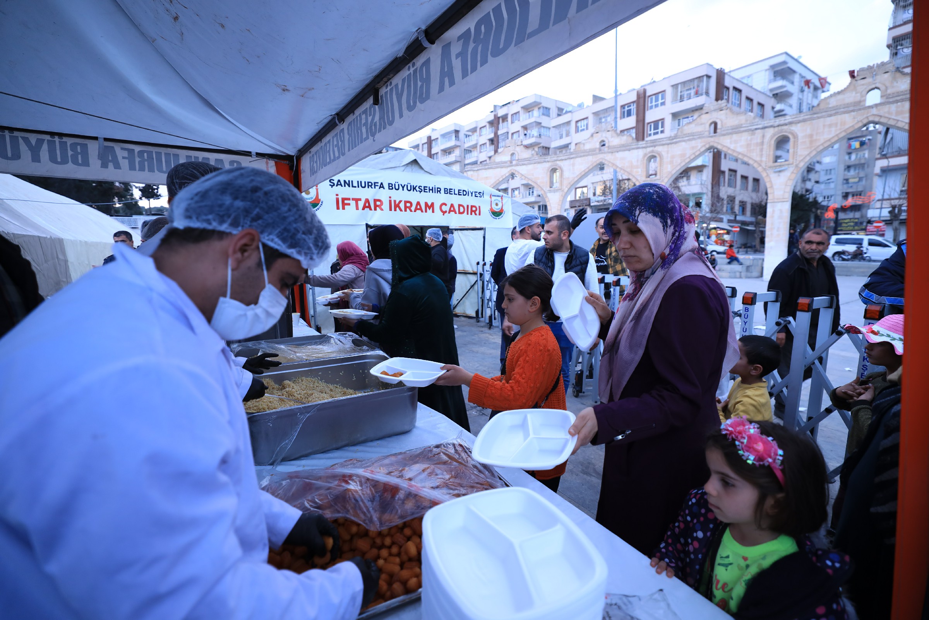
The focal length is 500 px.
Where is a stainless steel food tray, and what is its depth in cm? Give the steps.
Pixel: (332, 413)
Opposite edges: (250, 433), (415, 388)
Apparent size = √((415 - 250)² + (433 - 388)²) = 171 px
True size ≈ 46.2 cm
Depth = focal length × true size / apparent size = 500 × 46.2 / 171 = 135.1 cm
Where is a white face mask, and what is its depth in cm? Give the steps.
Pixel: (247, 315)
Opposite edges: (216, 332), (277, 289)
Apparent size = √((277 - 216)² + (332 - 289)²) = 75 px
True size ≈ 10.8 cm
Depth = focal length × true size / apparent size = 500 × 10.8 / 75 = 72.0 cm
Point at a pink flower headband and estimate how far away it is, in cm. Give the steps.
Pixel: (755, 445)
Opposite edges: (727, 420), (783, 472)
Apparent size = √((783 - 727)² + (472 - 420)²) = 76 px
True size ≈ 14.4 cm
Depth = focal length × true size / apparent size = 500 × 14.4 / 76 = 94.7 cm
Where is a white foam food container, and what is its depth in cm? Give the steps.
Pixel: (526, 439)
Opposite edges: (474, 446), (576, 436)
Apparent size = √((576 - 474)² + (446 - 436)²) = 102 px
True size ≈ 22.8 cm
Depth = focal length × true size / apparent size = 500 × 22.8 / 102 = 111.8 cm
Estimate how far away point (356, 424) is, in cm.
135.4
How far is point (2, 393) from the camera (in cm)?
52.5
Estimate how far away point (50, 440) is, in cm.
50.9
